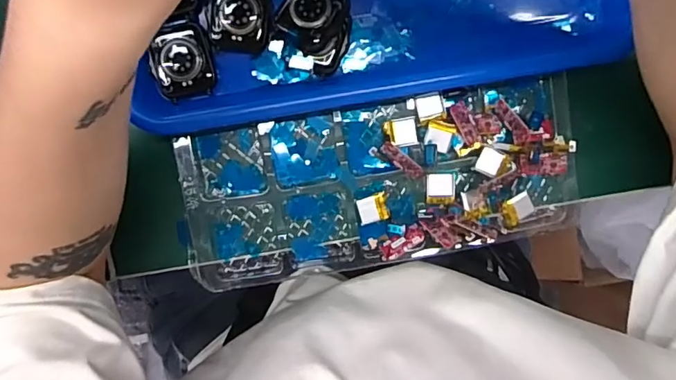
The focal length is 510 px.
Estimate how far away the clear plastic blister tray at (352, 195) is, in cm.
34.5
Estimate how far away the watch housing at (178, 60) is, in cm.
31.4
